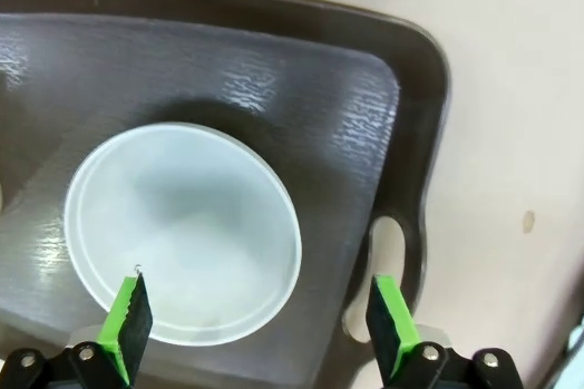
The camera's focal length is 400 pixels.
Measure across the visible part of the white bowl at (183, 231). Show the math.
Physical span: about 11.5 cm
Edges: (79, 168), (289, 296)
Apparent span = sqrt((289 - 79)^2 + (296 - 168)^2) = 246 px
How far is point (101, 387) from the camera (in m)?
0.09
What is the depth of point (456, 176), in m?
0.22
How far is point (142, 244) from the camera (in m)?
0.23
